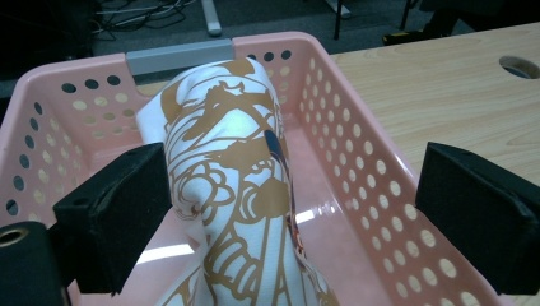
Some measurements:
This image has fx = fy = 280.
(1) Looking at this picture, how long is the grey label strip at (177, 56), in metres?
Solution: approximately 0.076 metres
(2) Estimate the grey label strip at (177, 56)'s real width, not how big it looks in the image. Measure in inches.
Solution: approximately 0.7 inches
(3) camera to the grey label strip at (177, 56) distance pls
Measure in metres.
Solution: approximately 0.206 metres
